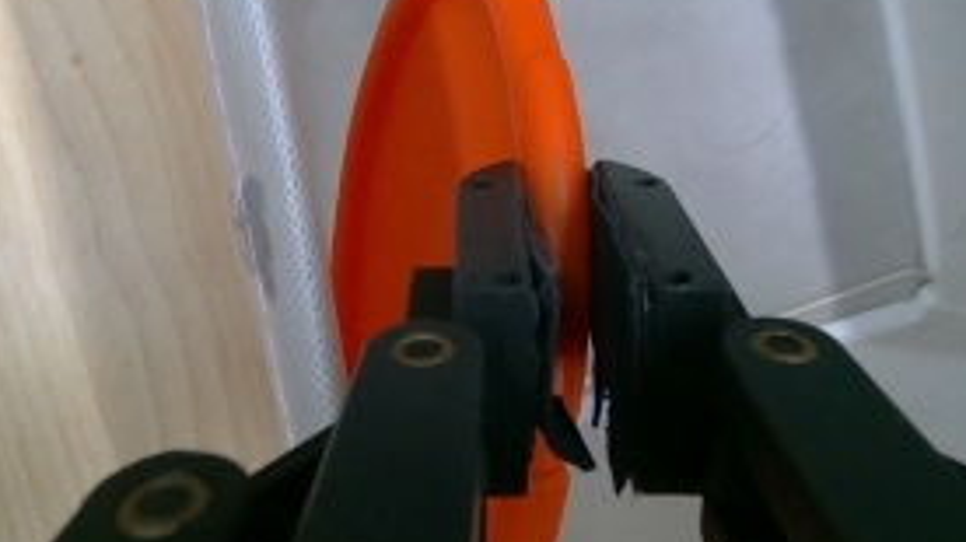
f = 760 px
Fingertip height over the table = 188 millimetres.
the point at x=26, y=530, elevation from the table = 0 millimetres.
